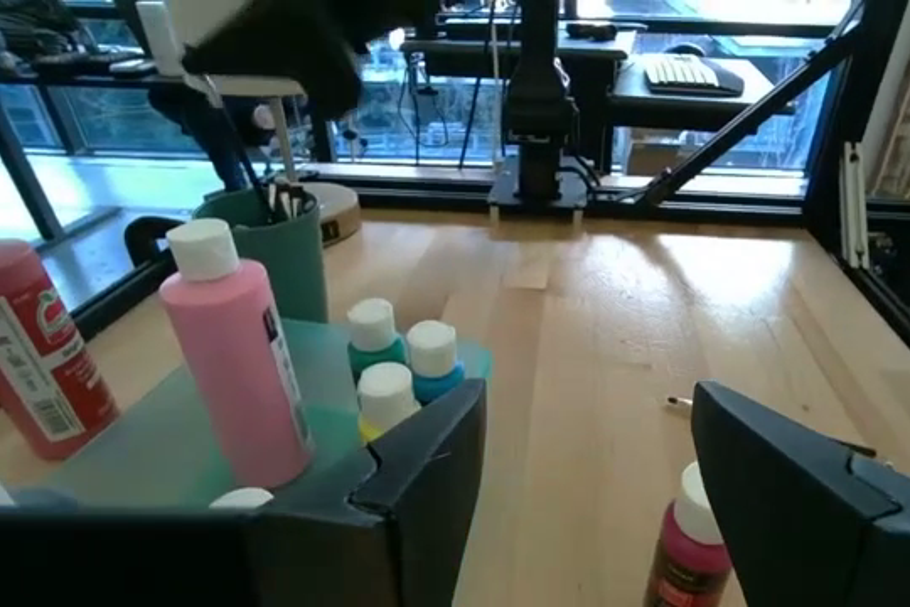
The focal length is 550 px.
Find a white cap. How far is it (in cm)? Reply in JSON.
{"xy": [201, 238], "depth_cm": 25.8}
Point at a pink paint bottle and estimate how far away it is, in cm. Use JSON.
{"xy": [691, 564], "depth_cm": 22.7}
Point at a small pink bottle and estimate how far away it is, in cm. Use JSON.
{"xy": [216, 294], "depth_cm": 26.5}
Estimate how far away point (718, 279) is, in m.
0.583
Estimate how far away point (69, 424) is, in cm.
34.2
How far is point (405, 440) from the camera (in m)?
0.077
